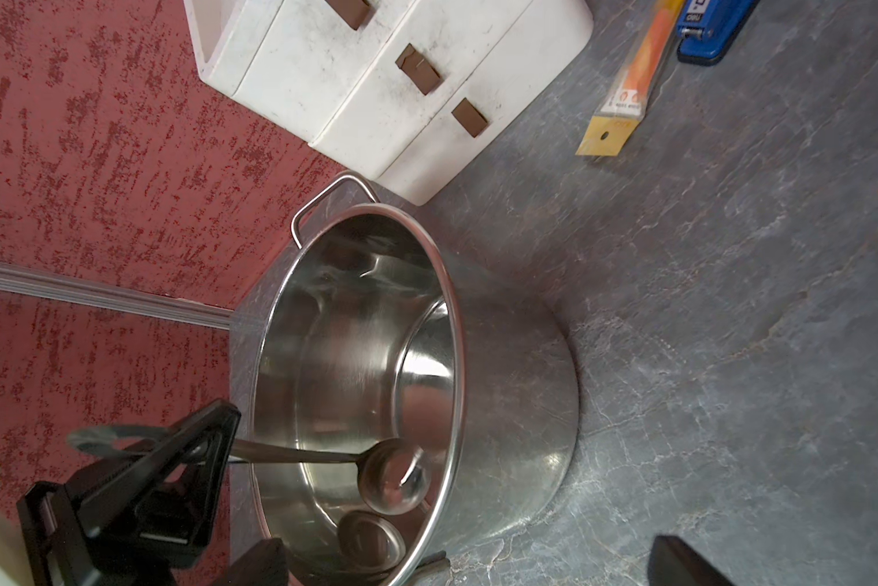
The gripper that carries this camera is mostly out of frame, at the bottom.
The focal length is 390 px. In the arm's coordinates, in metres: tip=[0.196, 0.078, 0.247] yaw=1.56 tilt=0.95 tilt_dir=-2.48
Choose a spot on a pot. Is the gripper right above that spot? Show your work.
Pot: pixel (514, 391)
Spot straight below the gripper: (690, 482)
Error right in the picture ≈ -0.068 m
Error up in the picture ≈ 0.054 m
Picture right, in the arm's axes = (cos(yaw), sin(yaw)) = (cos(1.56), sin(1.56)) = (0.011, 1.000)
Picture up, in the arm's axes = (-sin(yaw), cos(yaw)) = (-1.000, 0.011)
Move = error right × picture right + error up × picture up = -0.068 × (0.011, 1.000) + 0.054 × (-1.000, 0.011) = (-0.055, -0.067) m
New position = tip + move = (0.196, 0.078) + (-0.055, -0.067) = (0.141, 0.011) m
Distance to move = √((-0.055)² + (-0.067)²) = 0.087 m
Lined up (within 0.02 m)? 0.087 ≥ 0.02, so no
